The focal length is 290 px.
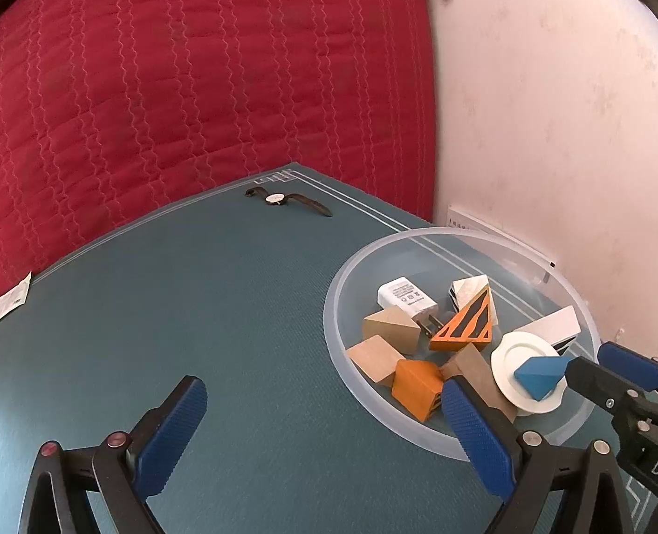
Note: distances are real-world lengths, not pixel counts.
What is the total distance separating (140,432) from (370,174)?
743 millimetres

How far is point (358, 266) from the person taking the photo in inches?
9.33

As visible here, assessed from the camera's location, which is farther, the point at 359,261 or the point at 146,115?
the point at 146,115

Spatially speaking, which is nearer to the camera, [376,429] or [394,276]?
[376,429]

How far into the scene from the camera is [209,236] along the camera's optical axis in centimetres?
37.0

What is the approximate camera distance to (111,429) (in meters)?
0.148

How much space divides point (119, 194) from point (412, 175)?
756mm

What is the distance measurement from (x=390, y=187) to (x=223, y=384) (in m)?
0.716

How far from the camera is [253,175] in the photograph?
563 millimetres

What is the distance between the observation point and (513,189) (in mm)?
662

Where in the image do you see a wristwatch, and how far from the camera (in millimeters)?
[285,198], 416 millimeters

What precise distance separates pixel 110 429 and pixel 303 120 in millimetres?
623

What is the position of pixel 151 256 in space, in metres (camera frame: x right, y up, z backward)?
(-0.244, 0.019, -0.343)

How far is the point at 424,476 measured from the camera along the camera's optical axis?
12.6 cm

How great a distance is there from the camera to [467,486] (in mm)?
115

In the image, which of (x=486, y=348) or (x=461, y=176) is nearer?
(x=486, y=348)

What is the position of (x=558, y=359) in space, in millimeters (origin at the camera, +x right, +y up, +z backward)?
(144, -53, -130)

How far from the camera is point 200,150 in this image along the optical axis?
1.607 feet
